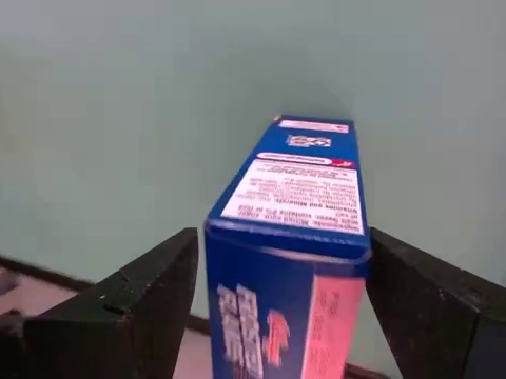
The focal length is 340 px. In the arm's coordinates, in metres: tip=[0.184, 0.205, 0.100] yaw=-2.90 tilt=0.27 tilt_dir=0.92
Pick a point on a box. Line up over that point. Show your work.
Box: at (288, 247)
Where the gripper would land: (289, 248)
Gap right in the image ≈ 0.002 m
Gap up in the image ≈ 0.016 m
Image right, in the arm's axes = (cos(yaw), sin(yaw)) = (cos(-2.90), sin(-2.90)) = (-0.971, -0.239)
Image up, in the arm's axes = (-sin(yaw), cos(yaw)) = (0.239, -0.971)
Move = gap right × image right + gap up × image up = 0.002 × (-0.971, -0.239) + 0.016 × (0.239, -0.971) = (0.002, -0.016) m
Goal = tip + move = (0.184, 0.205) + (0.002, -0.016) = (0.186, 0.189) m
Length of the move = √(0.002² + (-0.016)²) = 0.016 m
Lined up to begin with (within 0.02 m)? 0.016 < 0.02, so yes
